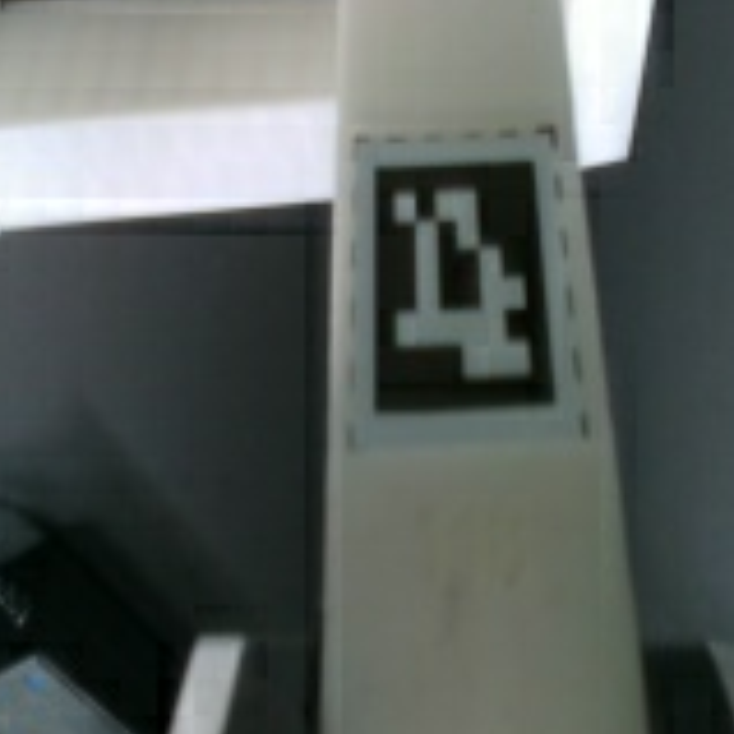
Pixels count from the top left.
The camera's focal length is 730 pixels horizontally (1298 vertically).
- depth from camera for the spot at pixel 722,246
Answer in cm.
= 25.7
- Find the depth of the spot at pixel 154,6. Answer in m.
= 0.200
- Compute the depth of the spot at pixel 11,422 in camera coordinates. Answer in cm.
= 30.0
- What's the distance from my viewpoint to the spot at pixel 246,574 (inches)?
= 14.0
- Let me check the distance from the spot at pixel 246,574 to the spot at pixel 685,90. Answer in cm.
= 23.0
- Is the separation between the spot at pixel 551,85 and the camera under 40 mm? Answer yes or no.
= no
